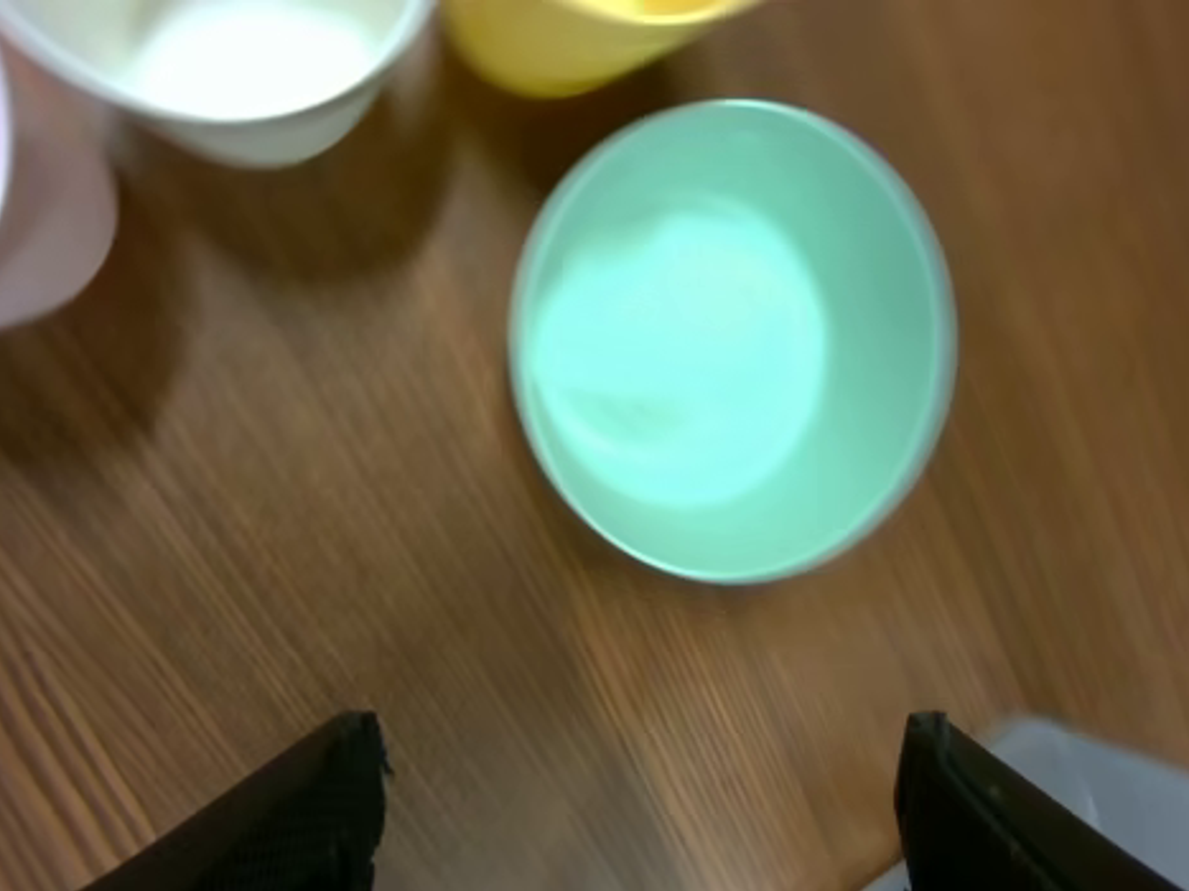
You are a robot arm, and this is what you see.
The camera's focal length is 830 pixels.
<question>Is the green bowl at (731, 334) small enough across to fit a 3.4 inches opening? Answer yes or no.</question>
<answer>No.</answer>
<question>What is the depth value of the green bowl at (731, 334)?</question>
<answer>10 inches.</answer>
